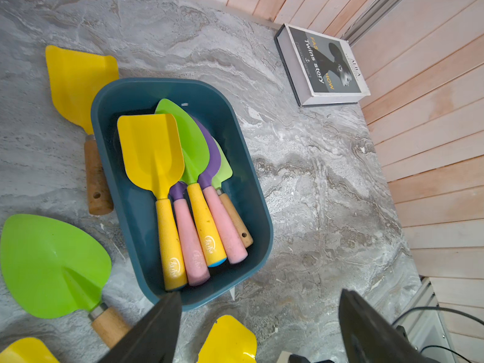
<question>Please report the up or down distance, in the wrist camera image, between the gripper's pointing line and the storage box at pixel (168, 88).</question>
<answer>6.8 centimetres up.</answer>
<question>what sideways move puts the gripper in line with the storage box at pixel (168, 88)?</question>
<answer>11.8 centimetres left.</answer>
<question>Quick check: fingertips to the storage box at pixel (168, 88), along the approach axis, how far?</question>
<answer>22.9 centimetres.</answer>
